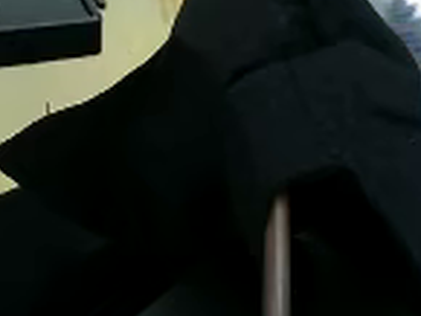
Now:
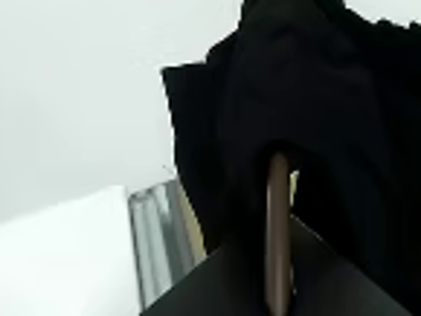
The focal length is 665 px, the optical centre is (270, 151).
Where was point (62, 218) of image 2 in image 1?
out of view
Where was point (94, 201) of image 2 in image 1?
out of view
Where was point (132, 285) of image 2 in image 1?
out of view
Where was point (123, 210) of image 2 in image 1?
out of view
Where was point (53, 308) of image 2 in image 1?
out of view
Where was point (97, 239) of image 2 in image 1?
out of view
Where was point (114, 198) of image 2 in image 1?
out of view
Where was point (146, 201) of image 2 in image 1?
out of view
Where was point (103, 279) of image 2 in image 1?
out of view
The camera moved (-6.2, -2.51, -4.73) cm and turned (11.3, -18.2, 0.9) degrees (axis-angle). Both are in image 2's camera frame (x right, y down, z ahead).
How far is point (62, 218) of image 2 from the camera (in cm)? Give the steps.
In image 1: out of view, so can't triangulate
Estimated depth ≈ 106.3 cm
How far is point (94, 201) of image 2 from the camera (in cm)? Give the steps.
In image 1: out of view, so can't triangulate
Estimated depth ≈ 108.5 cm
